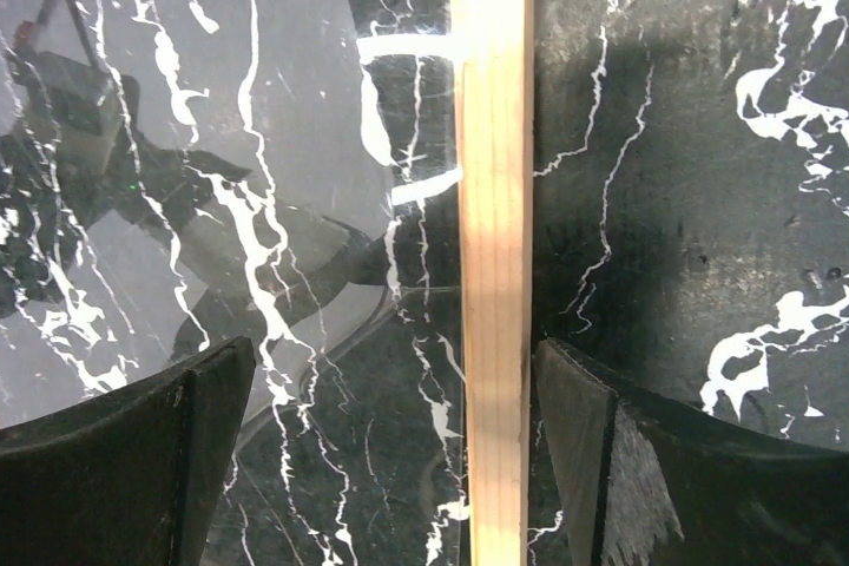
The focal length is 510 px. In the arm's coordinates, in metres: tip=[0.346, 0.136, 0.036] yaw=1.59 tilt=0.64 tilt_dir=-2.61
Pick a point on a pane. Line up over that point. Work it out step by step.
Pane: pixel (179, 203)
Where the gripper would land: (416, 321)
Offset right in the picture ≈ -0.089 m
Offset up in the picture ≈ 0.035 m
Picture right, in the arm's axes = (cos(yaw), sin(yaw)) = (cos(1.59), sin(1.59)) = (-0.019, 1.000)
Picture up, in the arm's axes = (-sin(yaw), cos(yaw)) = (-1.000, -0.019)
Move = offset right * picture right + offset up * picture up = -0.089 * (-0.019, 1.000) + 0.035 * (-1.000, -0.019) = (-0.033, -0.090) m
Target = tip + move = (0.346, 0.136) + (-0.033, -0.090) = (0.313, 0.046) m
Length of the move = sqrt((-0.033)^2 + (-0.090)^2) = 0.096 m
Already lined up (within 0.02 m)? 0.096 >= 0.02, so no
